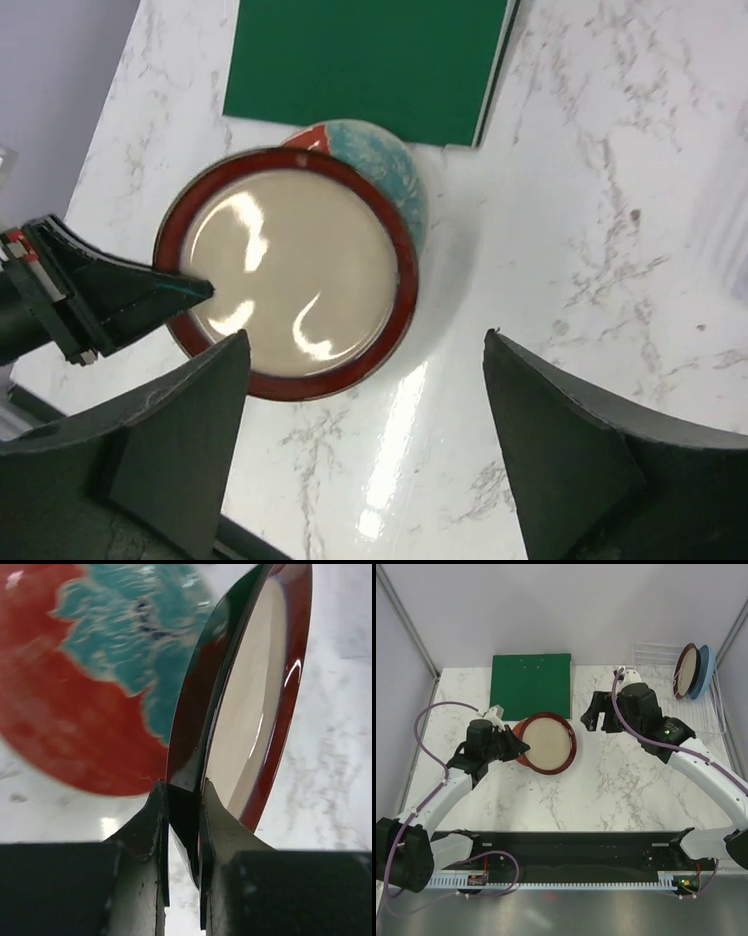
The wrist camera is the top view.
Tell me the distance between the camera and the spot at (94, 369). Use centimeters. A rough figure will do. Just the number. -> 58
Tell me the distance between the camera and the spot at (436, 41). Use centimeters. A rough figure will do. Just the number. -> 43
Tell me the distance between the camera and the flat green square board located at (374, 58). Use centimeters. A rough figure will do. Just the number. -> 46
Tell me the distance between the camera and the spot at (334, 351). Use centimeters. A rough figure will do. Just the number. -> 36
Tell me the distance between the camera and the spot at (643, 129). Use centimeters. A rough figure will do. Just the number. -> 37
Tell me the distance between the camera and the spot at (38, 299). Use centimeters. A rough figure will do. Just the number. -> 28
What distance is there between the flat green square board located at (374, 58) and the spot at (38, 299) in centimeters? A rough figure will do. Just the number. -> 37
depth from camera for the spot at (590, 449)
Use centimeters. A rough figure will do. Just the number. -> 8
